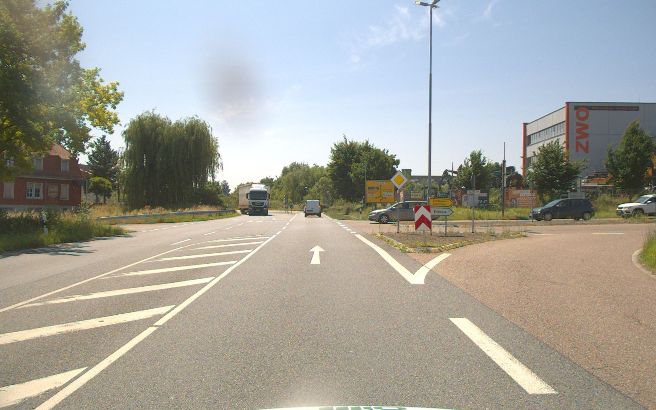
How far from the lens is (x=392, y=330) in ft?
22.3

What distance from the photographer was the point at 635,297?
30.2 ft

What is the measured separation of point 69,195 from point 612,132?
75.8m

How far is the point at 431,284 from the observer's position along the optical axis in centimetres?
1044

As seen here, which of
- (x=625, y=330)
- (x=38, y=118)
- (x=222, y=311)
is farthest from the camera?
(x=38, y=118)

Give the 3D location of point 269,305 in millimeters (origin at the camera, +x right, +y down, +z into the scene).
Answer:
(-979, 1513, 8392)

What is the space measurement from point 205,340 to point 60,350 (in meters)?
1.51

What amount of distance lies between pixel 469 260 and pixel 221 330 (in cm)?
906

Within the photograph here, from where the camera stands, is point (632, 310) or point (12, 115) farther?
point (12, 115)

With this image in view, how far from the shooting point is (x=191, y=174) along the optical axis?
7789 cm

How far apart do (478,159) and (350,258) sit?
4092 centimetres

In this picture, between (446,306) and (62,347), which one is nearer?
(62,347)

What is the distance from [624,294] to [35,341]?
8979 mm

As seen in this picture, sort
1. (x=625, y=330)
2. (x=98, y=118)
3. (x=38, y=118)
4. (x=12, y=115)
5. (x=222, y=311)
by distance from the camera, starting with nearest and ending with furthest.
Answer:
(x=625, y=330) → (x=222, y=311) → (x=12, y=115) → (x=38, y=118) → (x=98, y=118)

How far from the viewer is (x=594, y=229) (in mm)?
28980

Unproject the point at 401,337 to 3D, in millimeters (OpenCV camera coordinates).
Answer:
(787, 1503, 6388)

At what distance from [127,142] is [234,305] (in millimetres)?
73659

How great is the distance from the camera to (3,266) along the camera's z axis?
13916mm

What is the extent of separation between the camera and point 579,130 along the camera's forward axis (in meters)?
74.7

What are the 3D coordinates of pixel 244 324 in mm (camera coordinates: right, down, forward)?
(-1153, 1515, 7135)

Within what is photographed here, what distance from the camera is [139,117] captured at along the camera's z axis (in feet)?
252

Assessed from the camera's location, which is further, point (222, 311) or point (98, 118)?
point (98, 118)

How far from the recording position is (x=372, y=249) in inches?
686
